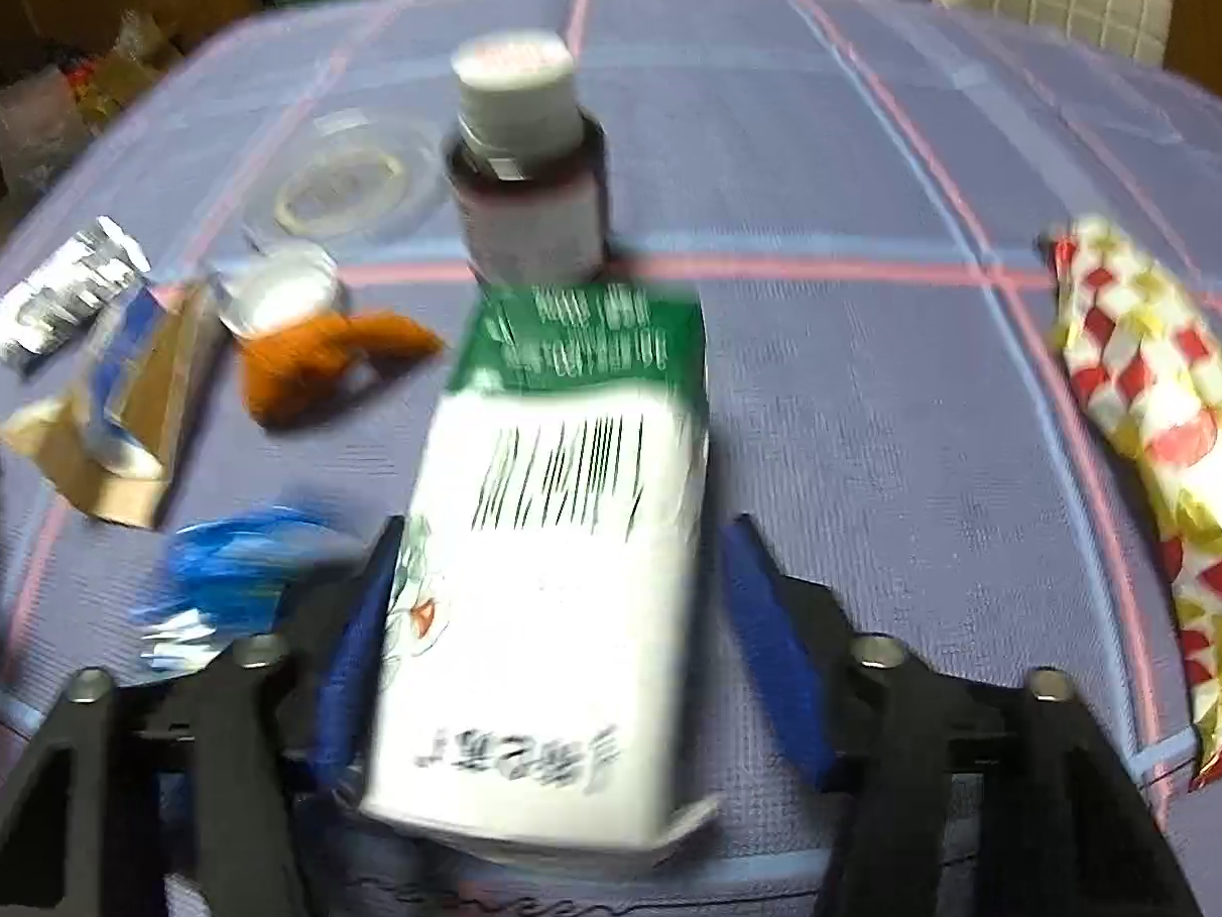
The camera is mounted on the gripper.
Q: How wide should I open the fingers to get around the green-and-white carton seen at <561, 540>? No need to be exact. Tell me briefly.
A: Edge to edge, the green-and-white carton seen at <561, 540> spans 5 centimeters.
